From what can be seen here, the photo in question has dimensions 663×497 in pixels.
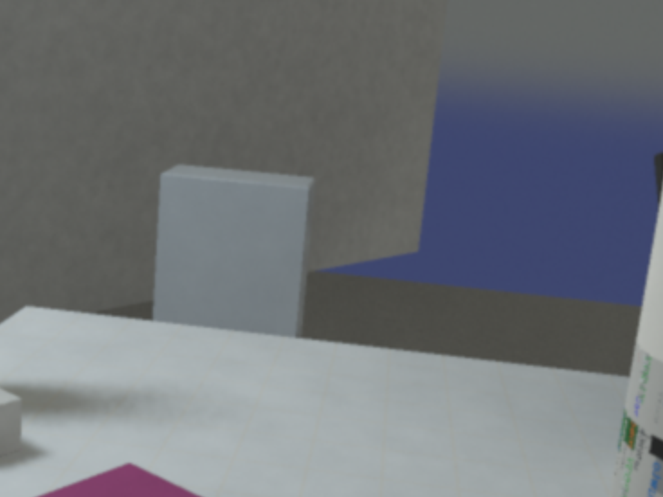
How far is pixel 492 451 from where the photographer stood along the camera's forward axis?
0.705 meters

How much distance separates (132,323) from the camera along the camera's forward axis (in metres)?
0.917

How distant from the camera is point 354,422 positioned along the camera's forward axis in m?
0.731

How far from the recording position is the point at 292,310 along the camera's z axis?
1.893 m

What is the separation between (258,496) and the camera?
596 millimetres

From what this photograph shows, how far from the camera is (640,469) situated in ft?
1.393

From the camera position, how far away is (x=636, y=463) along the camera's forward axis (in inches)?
16.80

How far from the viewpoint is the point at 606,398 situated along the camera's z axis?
841mm
